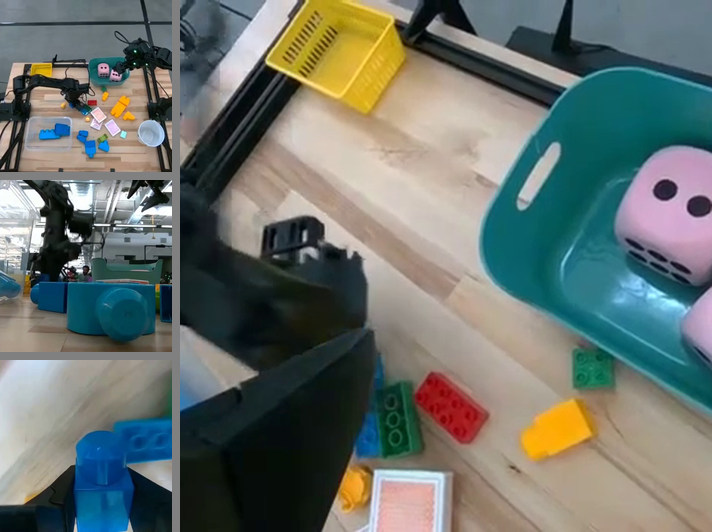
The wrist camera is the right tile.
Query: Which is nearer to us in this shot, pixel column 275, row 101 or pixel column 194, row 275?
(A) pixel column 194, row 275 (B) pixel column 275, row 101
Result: A
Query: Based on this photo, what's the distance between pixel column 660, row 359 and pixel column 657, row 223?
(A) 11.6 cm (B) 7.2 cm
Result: A
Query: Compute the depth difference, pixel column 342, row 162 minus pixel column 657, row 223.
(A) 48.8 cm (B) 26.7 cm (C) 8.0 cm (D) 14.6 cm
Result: B
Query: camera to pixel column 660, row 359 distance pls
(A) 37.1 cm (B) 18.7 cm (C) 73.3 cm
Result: A
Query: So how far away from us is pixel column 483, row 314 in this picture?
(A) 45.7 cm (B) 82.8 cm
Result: A
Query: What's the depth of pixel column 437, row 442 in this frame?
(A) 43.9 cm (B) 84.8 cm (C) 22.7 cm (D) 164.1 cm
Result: A
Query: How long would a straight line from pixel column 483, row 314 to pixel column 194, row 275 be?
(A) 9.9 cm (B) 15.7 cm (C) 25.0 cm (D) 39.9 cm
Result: C
